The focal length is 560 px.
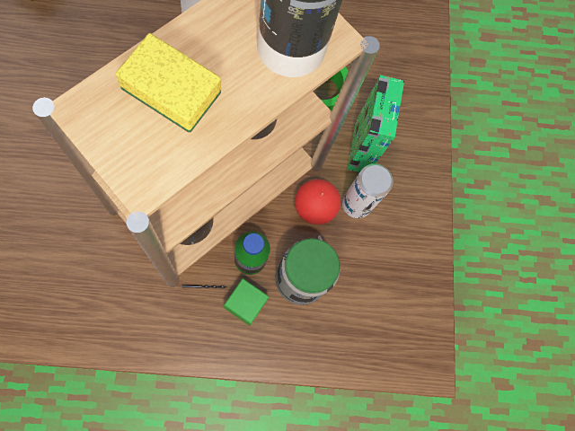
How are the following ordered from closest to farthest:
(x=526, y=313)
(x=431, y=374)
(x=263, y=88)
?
(x=263, y=88) < (x=431, y=374) < (x=526, y=313)

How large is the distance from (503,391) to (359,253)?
36.57 inches

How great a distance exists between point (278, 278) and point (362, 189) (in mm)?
187

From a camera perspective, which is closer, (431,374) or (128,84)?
(128,84)

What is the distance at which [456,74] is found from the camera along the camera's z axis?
188.2 centimetres

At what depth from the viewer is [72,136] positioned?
1.849 feet

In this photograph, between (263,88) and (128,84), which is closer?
(128,84)

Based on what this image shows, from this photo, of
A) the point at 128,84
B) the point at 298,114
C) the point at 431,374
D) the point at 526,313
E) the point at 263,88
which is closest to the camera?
the point at 128,84

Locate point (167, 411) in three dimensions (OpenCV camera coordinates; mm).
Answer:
(-325, 532, 1509)

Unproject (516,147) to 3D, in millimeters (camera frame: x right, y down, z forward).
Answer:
(728, -217, 1833)

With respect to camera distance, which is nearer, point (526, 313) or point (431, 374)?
point (431, 374)

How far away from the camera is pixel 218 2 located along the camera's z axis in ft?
2.043

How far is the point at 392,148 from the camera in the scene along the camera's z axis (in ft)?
3.346

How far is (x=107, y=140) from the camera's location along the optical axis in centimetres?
56.7

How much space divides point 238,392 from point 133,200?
111.0cm

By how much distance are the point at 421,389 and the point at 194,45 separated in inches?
25.18

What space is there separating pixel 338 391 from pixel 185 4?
3.774 feet

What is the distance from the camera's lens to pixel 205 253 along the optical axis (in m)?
0.926

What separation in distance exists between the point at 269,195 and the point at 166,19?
15.51 inches

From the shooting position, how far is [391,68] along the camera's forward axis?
3.488 feet

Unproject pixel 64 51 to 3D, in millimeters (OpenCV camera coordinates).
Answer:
(-406, -298, 1003)

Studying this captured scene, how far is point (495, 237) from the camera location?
5.721 ft

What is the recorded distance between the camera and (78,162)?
696 mm
